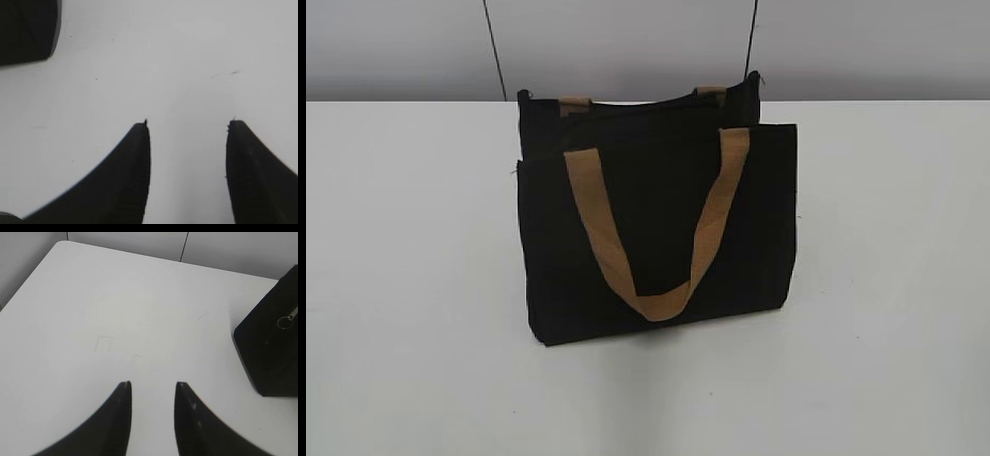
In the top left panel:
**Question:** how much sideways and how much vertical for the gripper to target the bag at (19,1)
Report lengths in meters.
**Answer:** left 0.183 meters, up 0.010 meters

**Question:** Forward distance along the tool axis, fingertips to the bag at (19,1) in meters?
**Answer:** 0.260 meters

